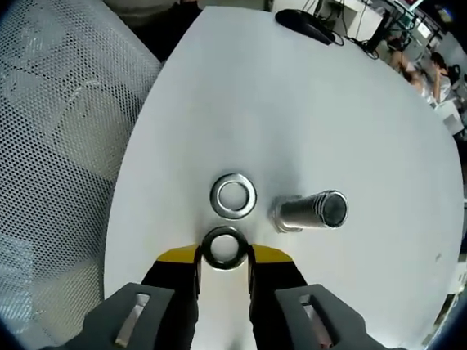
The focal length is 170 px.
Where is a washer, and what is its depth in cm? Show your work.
Pixel: (224, 212)
Endpoints: (216, 180), (249, 212)
Span in pixels = √((249 − 216)² + (212 − 180)²) = 46 px
Real span ≈ 3.6 cm
Depth = focal length × real span ÷ span in pixels = 170 × 3.6 ÷ 46 = 13.3 cm
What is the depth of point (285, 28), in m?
0.205
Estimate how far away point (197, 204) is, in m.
0.134
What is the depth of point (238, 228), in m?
0.128
